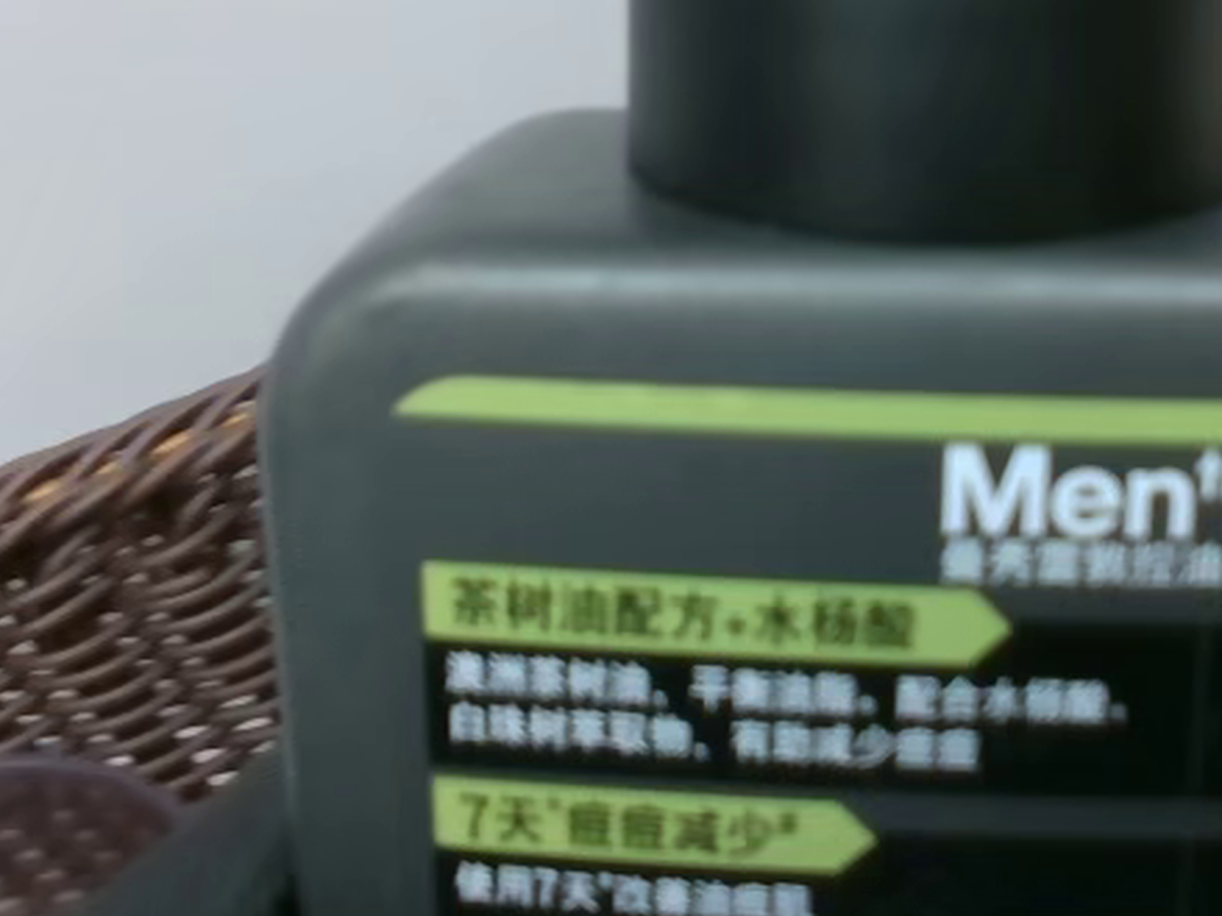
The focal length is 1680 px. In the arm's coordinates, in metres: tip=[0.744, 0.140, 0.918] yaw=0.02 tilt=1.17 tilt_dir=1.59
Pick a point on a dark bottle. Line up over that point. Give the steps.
Dark bottle: pixel (945, 547)
Spot straight below the gripper: (894, 714)
Error right in the picture ≈ 0.001 m
Error up in the picture ≈ -0.022 m (as if seen from straight overhead; perspective puts the point's pixel above the landing spot)
Picture right, in the arm's axes = (cos(yaw), sin(yaw)) = (cos(0.02), sin(0.02)) = (1.000, 0.020)
Picture up, in the arm's axes = (-sin(yaw), cos(yaw)) = (-0.020, 1.000)
Move = error right × picture right + error up × picture up = 0.001 × (1.000, 0.020) + (-0.022) × (-0.020, 1.000) = (0.001, -0.022) m
Goal = tip + move = (0.744, 0.140) + (0.001, -0.022) = (0.745, 0.118) m
Distance to move = √(0.001² + (-0.022)²) = 0.022 m
Lined up before the move (within 0.02 m)? 0.022 ≥ 0.02, so no
